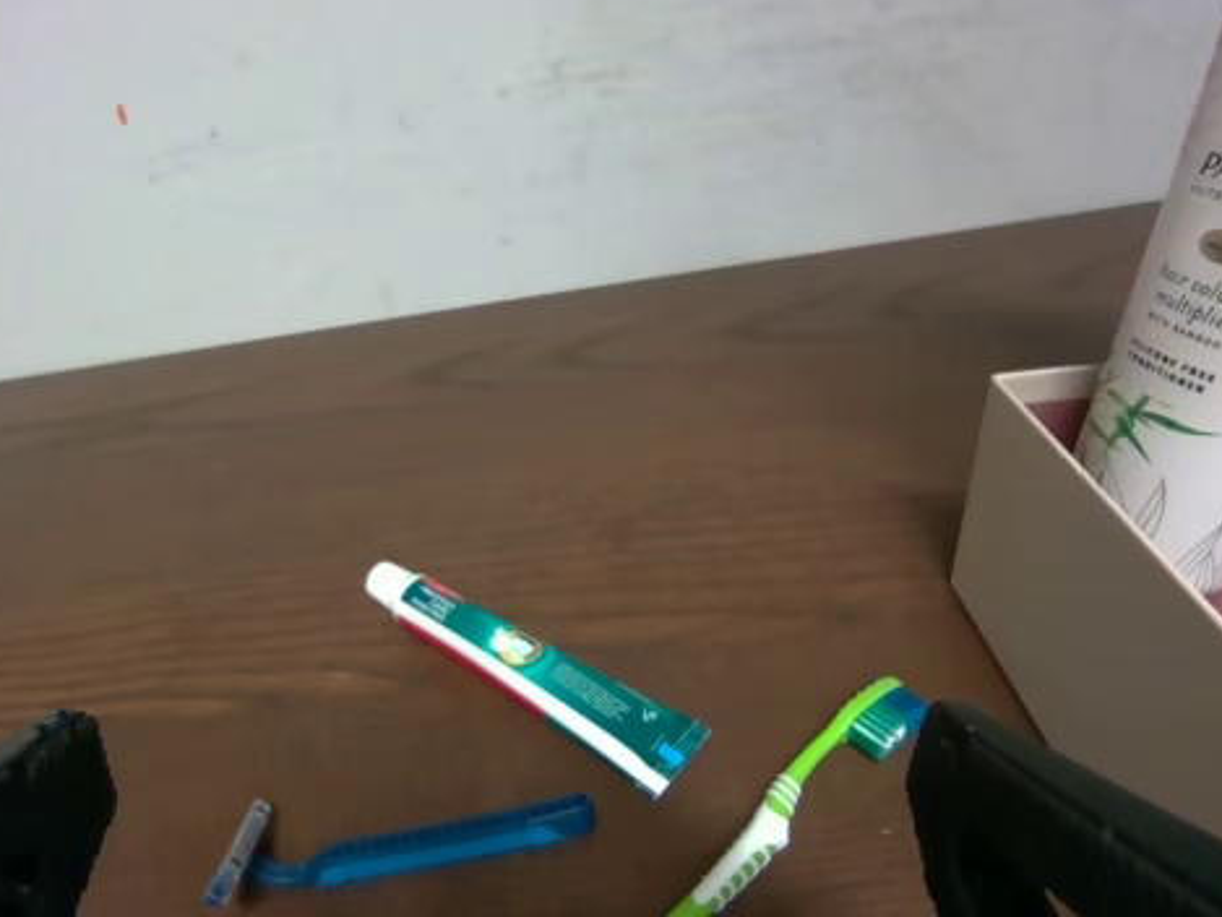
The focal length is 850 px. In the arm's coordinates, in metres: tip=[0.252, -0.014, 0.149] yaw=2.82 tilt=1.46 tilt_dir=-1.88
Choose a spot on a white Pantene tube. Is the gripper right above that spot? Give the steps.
White Pantene tube: at (1210, 267)
Spot straight below the gripper: below the picture
Gap right in the picture ≈ 0.176 m
Gap up in the picture ≈ 0.135 m
Picture right, in the arm's axes = (cos(yaw), sin(yaw)) = (cos(2.82), sin(2.82)) = (-0.949, 0.316)
Picture up, in the arm's axes = (-sin(yaw), cos(yaw)) = (-0.316, -0.949)
Move = gap right × picture right + gap up × picture up = 0.176 × (-0.949, 0.316) + 0.135 × (-0.316, -0.949) = (-0.210, -0.072) m
Goal = tip + move = (0.252, -0.014) + (-0.210, -0.072) = (0.042, -0.086) m
Distance to move = √((-0.210)² + (-0.072)²) = 0.222 m
Lined up (within 0.02 m)? 0.222 ≥ 0.02, so no
